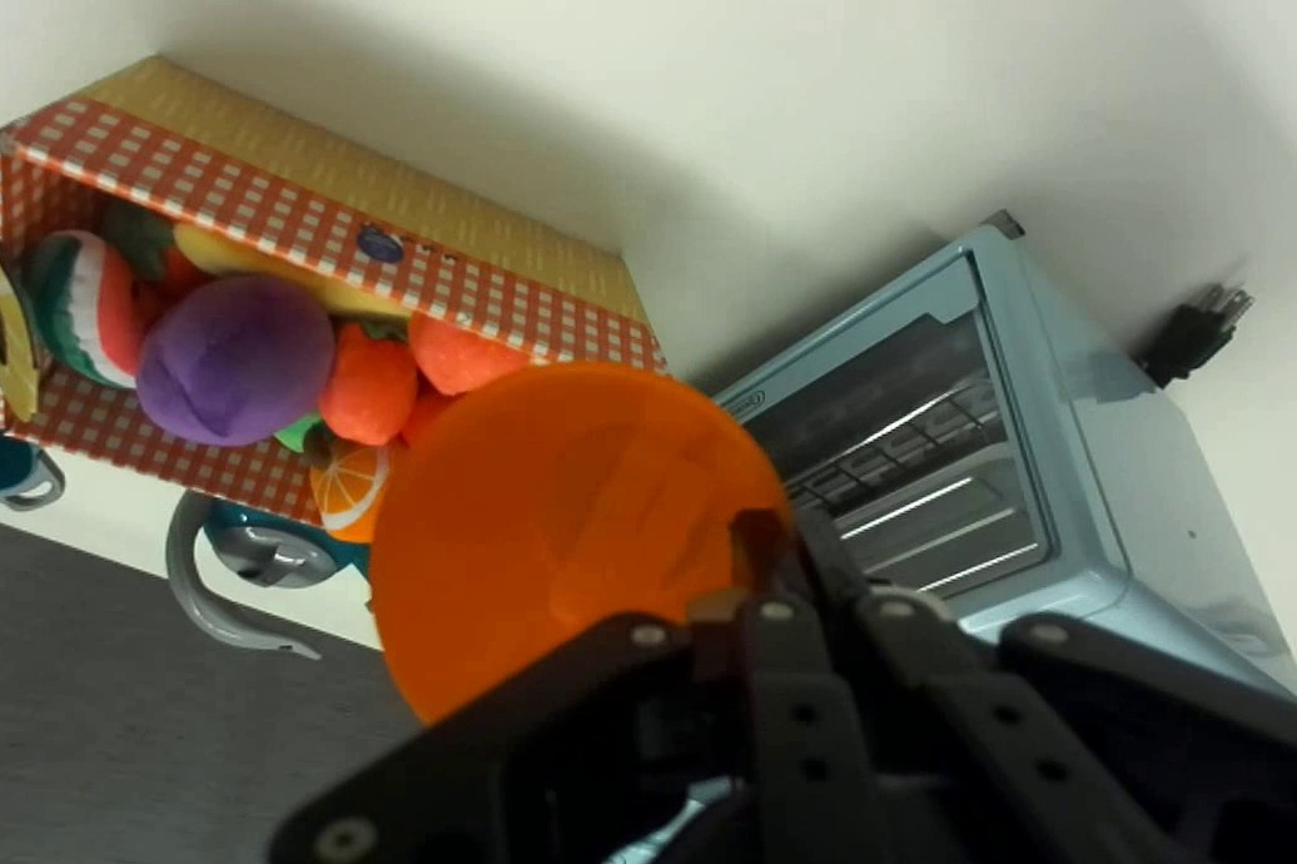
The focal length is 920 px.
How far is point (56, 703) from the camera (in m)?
1.00
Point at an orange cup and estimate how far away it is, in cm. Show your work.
Position in the image: (575, 483)
Endpoints: (374, 588), (749, 436)
Span in the image = √((749 − 374)² + (588 − 436)²) = 405 px
Physical span ≈ 7.9 cm
Depth = focal length × physical span / span in the image = 920 × 7.9 / 405 = 17.9 cm
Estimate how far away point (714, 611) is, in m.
0.14
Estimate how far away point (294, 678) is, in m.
1.19
